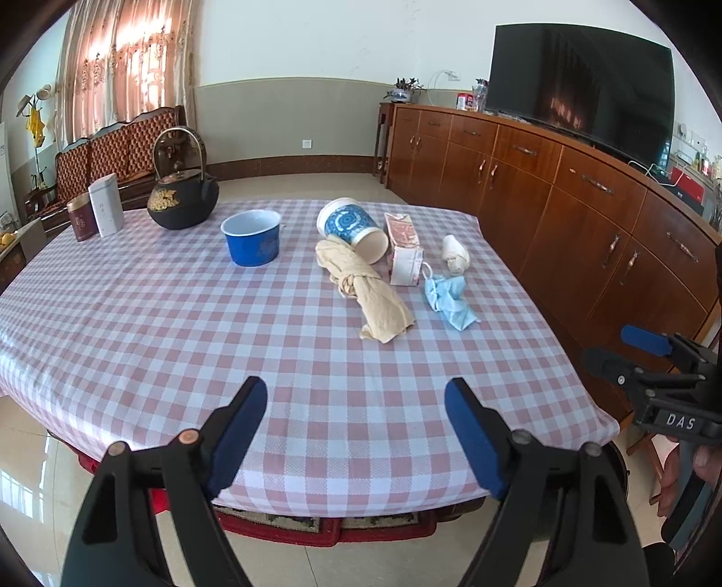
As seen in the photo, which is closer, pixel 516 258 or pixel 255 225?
pixel 255 225

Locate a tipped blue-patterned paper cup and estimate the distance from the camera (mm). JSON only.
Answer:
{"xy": [350, 226], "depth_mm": 332}

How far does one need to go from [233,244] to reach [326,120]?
2456 millimetres

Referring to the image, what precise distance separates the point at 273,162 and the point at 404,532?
2.740m

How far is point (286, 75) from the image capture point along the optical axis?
5.678 feet

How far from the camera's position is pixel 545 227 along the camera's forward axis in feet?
2.825

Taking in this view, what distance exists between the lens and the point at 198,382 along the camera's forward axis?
0.203 metres

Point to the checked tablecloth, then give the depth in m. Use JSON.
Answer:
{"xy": [181, 316], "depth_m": 0.261}

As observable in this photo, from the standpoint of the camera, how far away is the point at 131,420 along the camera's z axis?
0.528ft

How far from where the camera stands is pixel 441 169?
1437 millimetres

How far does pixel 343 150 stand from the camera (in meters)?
2.375

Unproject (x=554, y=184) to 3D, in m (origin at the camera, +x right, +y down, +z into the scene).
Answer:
(0.764, -0.470, 0.763)

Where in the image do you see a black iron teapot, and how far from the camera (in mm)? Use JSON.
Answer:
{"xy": [183, 199], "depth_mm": 380}

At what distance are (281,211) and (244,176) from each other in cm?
226.3

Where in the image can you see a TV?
(582, 86)

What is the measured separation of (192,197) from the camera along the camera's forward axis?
0.388m

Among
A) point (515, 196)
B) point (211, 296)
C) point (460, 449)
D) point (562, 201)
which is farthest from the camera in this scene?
point (515, 196)

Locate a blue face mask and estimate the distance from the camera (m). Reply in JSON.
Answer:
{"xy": [447, 300], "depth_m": 0.266}

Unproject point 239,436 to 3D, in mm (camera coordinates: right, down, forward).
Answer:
(-38, 43, 80)

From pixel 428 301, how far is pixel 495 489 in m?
0.260

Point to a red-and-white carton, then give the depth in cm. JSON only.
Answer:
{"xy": [404, 253], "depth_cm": 29.9}

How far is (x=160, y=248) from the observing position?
37.3 cm

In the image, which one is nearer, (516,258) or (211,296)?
(211,296)
